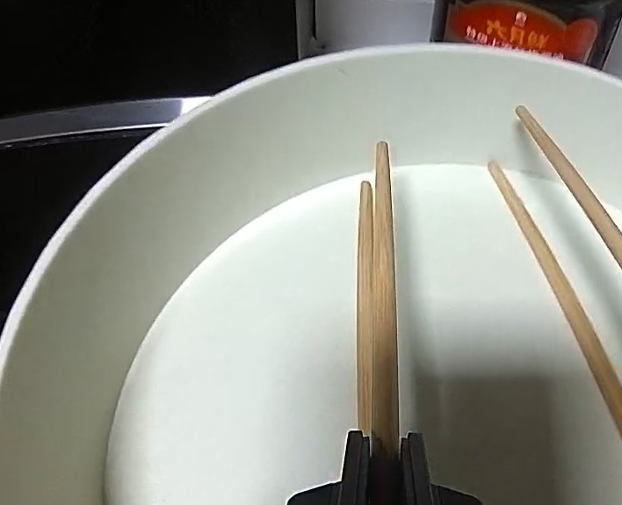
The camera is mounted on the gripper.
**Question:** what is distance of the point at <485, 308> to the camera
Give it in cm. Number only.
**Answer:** 18.7

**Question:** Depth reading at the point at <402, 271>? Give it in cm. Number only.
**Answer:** 19.9

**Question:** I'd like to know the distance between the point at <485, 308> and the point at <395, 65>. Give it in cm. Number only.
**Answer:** 9.8

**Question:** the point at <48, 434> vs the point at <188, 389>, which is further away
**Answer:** point at <188, 389>

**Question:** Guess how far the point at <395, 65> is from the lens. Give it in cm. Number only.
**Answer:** 19.6

